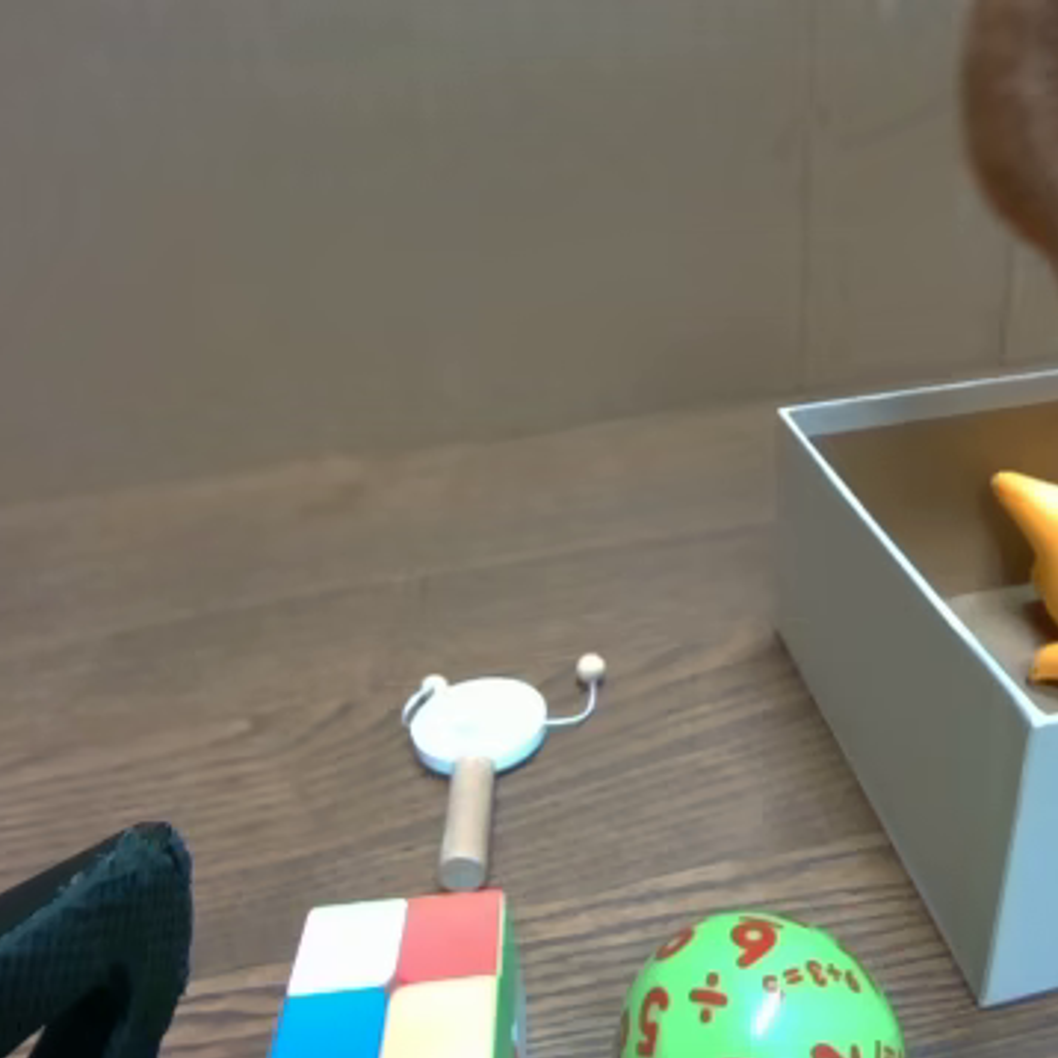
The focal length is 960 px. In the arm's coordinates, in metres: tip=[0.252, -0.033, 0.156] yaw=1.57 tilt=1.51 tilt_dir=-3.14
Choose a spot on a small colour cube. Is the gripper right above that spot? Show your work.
Small colour cube: at (409, 979)
Where the gripper would land: below the picture
Error right in the picture ≈ -0.066 m
Error up in the picture ≈ 0.076 m
Picture right, in the arm's axes = (cos(yaw), sin(yaw)) = (cos(1.57), sin(1.57)) = (0.001, 1.000)
Picture up, in the arm's axes = (-sin(yaw), cos(yaw)) = (-1.000, 0.001)
Move = error right · picture right + error up · picture up = -0.066 · (0.001, 1.000) + 0.076 · (-1.000, 0.001) = (-0.076, -0.066) m
Goal = tip + move = (0.252, -0.033) + (-0.076, -0.066) = (0.176, -0.099) m
Length of the move = √((-0.076)² + (-0.066)²) = 0.101 m
Lined up (within 0.02 m)? 0.101 ≥ 0.02, so no
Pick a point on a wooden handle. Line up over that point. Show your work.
Wooden handle: at (474, 778)
Where the gripper would land: below the picture
Error right in the picture ≈ -0.074 m
Error up in the picture ≈ 0.179 m
Picture right, in the arm's axes = (cos(yaw), sin(yaw)) = (cos(1.57), sin(1.57)) = (0.001, 1.000)
Picture up, in the arm's axes = (-sin(yaw), cos(yaw)) = (-1.000, 0.001)
Move = error right · picture right + error up · picture up = -0.074 · (0.001, 1.000) + 0.179 · (-1.000, 0.001) = (-0.179, -0.074) m
Goal = tip + move = (0.252, -0.033) + (-0.179, -0.074) = (0.073, -0.107) m
Length of the move = √((-0.179)² + (-0.074)²) = 0.194 m
Lined up already (within 0.02 m)? 0.194 ≥ 0.02, so no
